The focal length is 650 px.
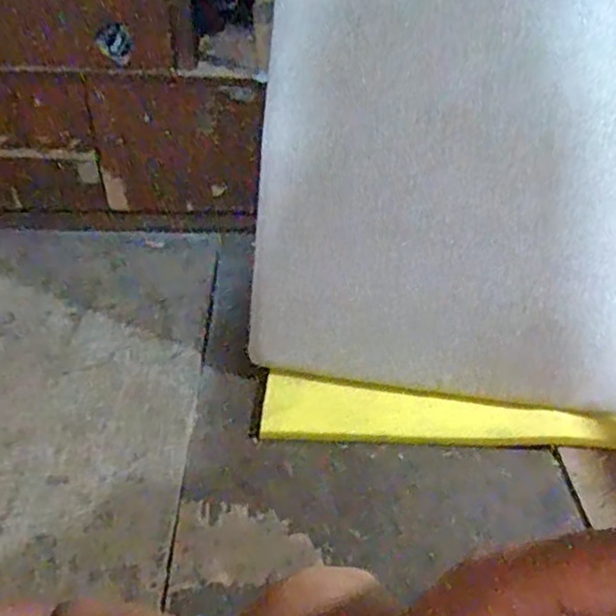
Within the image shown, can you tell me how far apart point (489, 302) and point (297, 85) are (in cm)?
49.8

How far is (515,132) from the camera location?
108.5cm

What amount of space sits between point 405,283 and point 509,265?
0.618 ft

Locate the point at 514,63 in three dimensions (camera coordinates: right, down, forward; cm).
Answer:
(33.4, -39.2, 105.8)

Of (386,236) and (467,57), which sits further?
(386,236)

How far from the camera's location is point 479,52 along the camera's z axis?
1063 mm

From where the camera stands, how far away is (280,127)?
115.7 centimetres

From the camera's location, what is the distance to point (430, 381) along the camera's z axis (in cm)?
118.4

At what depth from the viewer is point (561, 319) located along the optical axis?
3.665 ft

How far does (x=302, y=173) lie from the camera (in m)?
1.178

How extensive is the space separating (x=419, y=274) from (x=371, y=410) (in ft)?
0.864

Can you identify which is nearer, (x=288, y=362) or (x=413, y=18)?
(x=413, y=18)

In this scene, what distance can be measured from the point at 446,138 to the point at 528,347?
0.392 metres

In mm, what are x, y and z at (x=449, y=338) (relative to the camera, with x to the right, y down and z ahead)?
(264, 56, 1175)

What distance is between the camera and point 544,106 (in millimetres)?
1060

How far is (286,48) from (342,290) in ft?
1.365

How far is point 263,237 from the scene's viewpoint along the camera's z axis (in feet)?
3.984

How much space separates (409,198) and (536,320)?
1.024ft

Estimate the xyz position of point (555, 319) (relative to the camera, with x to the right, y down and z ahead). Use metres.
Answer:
(0.440, 0.019, 1.117)

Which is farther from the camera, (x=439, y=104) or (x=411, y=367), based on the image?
(x=411, y=367)

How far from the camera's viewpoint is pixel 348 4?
1.062m
